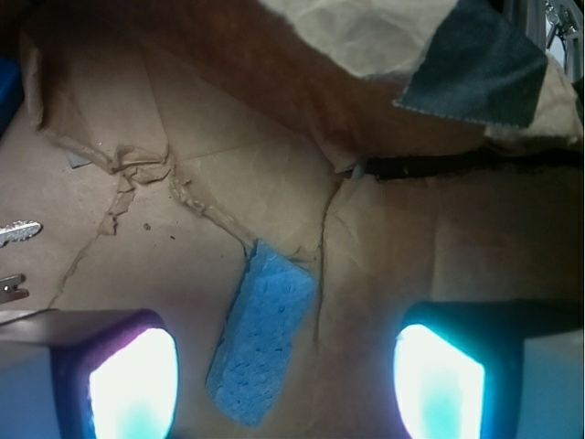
distance from camera to the spot at (131, 213)?

I'd estimate 12.2 cm.

Is the blue sponge seen at (263, 334) nearer the camera than the spot at (301, 244), or is it the reverse?

It's the blue sponge seen at (263, 334).

Report the depth value at the spot at (234, 191).

Close to 13.6 cm.

I need the actual distance from the blue sponge seen at (263, 334) to the spot at (234, 191), not the on-screen one.

Straight line: 6.3 cm.

What's the length of the vector from the spot at (353, 301) to the spot at (222, 136)?

Roughly 9.9 cm in a straight line.

How much distance separates the camera from the spot at (29, 172)?

Approximately 11.0 cm.

I need the actual distance from the spot at (131, 213) to the spot at (301, 244), not the on-screen one.

Around 7.7 cm.

